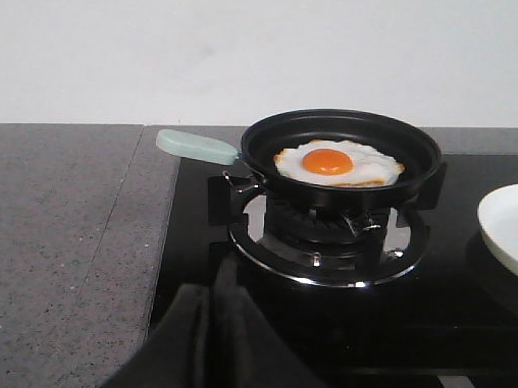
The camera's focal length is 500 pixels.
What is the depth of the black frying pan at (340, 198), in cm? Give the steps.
True span ≈ 21.0 cm
Opposite edges: (167, 151), (438, 165)
Apparent span = √((438 − 167)² + (165 − 151)²) = 271 px
Distance = focal length × true span / apparent span = 500 × 21.0 / 271 = 38.7 cm
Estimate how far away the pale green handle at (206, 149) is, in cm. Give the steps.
True span ≈ 6.4 cm
Opposite edges: (156, 138), (237, 156)
Apparent span = √((237 − 156)² + (156 − 138)²) = 83 px
Distance = focal length × true span / apparent span = 500 × 6.4 / 83 = 38.6 cm
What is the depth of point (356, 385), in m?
0.32
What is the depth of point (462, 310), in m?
0.38
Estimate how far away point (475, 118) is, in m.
0.70
